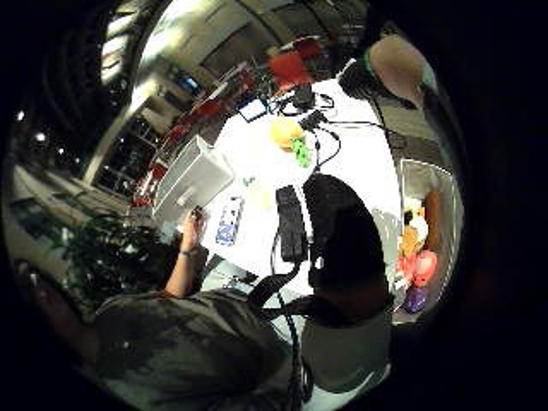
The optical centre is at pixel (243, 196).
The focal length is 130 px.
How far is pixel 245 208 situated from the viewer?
40.6cm

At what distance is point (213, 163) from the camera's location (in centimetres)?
41.3

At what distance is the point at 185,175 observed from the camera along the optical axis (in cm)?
40.2

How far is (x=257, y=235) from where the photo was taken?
0.34 metres

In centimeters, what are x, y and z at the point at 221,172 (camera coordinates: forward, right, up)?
(44.8, -7.3, 8.4)

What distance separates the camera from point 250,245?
33.8 cm

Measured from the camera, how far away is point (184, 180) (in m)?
0.41

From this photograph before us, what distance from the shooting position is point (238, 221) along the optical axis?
397mm

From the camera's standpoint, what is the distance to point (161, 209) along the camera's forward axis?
461 millimetres

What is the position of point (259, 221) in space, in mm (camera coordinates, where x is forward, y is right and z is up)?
(354, 44, -68)

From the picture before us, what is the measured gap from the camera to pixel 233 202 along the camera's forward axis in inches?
16.49

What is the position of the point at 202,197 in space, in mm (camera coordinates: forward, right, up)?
(496, -154, -5)

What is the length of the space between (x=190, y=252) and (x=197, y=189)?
0.750 ft
